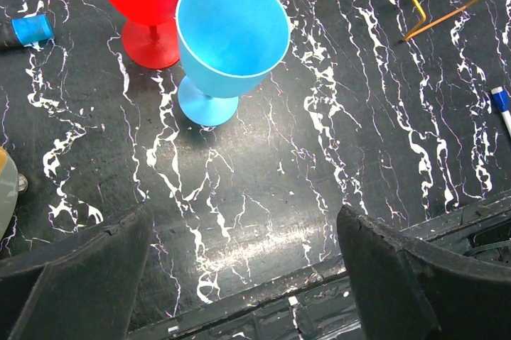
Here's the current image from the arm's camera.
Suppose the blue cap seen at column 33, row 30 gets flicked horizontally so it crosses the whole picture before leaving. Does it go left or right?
right

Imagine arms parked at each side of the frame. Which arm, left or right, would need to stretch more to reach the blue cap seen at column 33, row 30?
right

